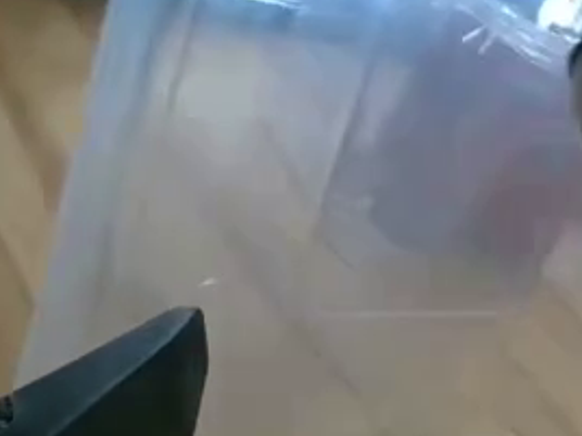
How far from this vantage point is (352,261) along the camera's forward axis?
379 mm

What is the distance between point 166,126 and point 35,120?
7.0 cm

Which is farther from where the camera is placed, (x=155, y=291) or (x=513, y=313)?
(x=513, y=313)

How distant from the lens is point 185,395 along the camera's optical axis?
10.1cm

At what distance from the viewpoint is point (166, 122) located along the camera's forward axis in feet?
1.330

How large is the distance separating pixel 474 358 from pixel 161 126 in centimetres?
21.0

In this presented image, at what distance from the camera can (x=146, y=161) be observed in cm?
37.0

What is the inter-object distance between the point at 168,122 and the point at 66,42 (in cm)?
8.4

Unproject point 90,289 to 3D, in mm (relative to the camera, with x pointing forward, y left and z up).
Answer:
(287, 76, -28)

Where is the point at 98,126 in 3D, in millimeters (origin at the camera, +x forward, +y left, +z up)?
(377, 95, 46)

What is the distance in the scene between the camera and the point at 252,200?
1.257ft

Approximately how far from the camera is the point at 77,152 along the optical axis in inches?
13.85

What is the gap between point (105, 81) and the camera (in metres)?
0.414

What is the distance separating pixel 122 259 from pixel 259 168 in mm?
122

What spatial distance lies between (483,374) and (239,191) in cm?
15.9

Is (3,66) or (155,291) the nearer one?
(155,291)

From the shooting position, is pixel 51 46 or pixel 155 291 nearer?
pixel 155 291

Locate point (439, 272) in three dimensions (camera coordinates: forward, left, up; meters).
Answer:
(0.408, -0.088, -0.032)

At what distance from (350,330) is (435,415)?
5.5cm

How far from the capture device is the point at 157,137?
0.390 m

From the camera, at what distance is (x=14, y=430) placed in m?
0.072
